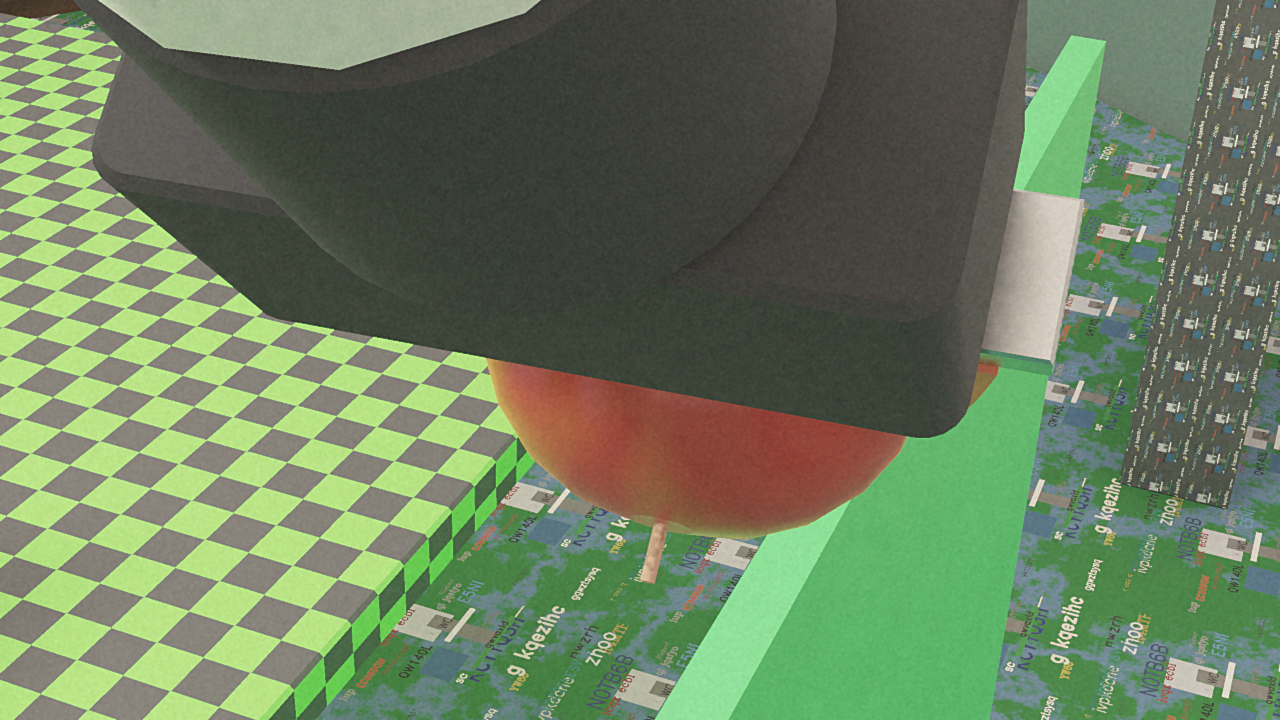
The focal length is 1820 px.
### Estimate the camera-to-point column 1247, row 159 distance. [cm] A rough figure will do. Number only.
185

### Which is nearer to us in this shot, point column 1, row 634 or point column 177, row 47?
point column 177, row 47

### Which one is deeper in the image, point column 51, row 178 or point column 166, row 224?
point column 51, row 178

